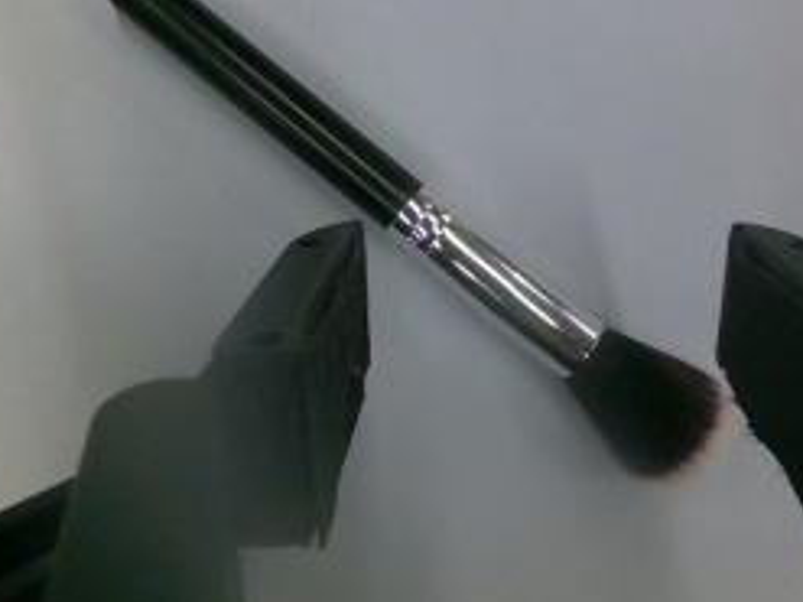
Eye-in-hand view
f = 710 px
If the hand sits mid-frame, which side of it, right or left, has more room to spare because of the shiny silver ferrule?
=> Left
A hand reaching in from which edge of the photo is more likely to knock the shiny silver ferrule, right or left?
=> Right
